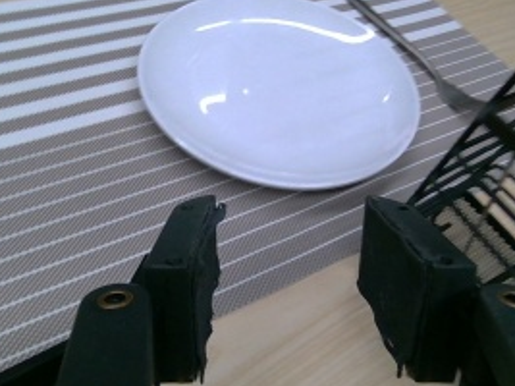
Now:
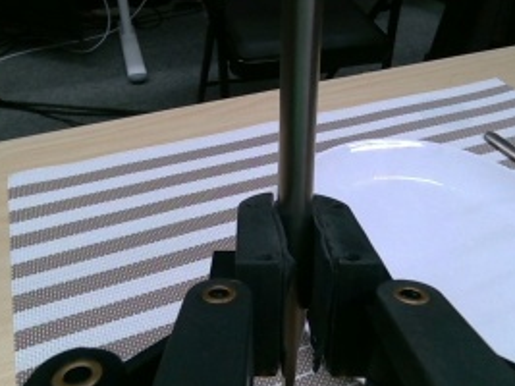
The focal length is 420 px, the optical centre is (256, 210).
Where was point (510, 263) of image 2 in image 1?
[340, 91]
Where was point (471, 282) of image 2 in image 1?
[307, 104]
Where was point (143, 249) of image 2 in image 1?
[30, 82]
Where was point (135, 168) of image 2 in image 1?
[21, 17]
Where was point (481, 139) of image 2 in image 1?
[343, 0]
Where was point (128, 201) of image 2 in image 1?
[14, 44]
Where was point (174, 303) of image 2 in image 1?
[59, 121]
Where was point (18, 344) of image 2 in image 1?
out of view
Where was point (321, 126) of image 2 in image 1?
out of view
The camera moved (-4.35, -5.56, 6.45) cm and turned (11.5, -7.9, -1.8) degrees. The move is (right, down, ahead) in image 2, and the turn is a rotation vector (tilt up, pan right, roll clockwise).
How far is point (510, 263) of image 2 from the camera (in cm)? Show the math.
Match in image 1: (340, 91)
Lens distortion: small
Without the rotation = (340, 91) rotated by (-11.5, 7.9, 1.8) degrees = (401, 179)
Shift in x = 401 − 510 = -109 px
Pixels from centre = 401 − 256 = 145 px
Depth = (focal length × move right − pixels from centre × move ahead) / shift = (420 × (-4.35) − 145 × 6.45) / (-109) = (-1827 − 935.25) / (-109) = -2762.25 / (-109) = 25.3 cm
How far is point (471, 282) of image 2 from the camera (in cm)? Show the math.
Match in image 1: (307, 104)
Lens distortion: small
Without the rotation = (307, 104) rotated by (-11.5, 7.9, 1.8) degrees = (367, 191)
Shift in x = 367 − 471 = -104 px
Pixels from centre = 367 − 256 = 111 px
Depth = (focal length × move right − pixels from centre × move ahead) / shift = (420 × (-4.35) − 111 × 6.45) / (-104) = (-1827 − 715.95) / (-104) = -2542.95 / (-104) = 24.5 cm
